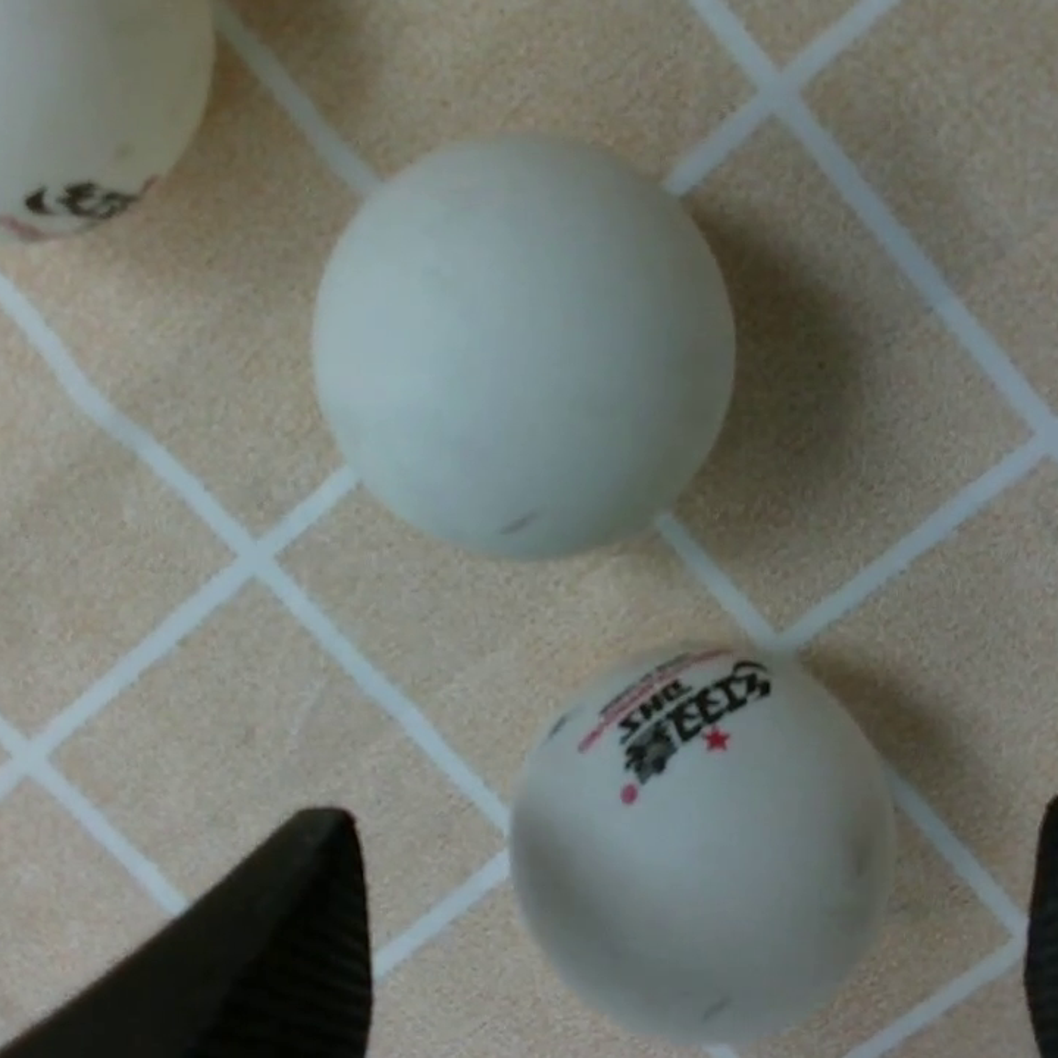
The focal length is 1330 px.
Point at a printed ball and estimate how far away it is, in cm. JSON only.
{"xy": [703, 820], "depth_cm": 12.2}
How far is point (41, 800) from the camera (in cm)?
16.4
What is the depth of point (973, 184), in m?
0.142
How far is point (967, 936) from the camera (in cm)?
16.4
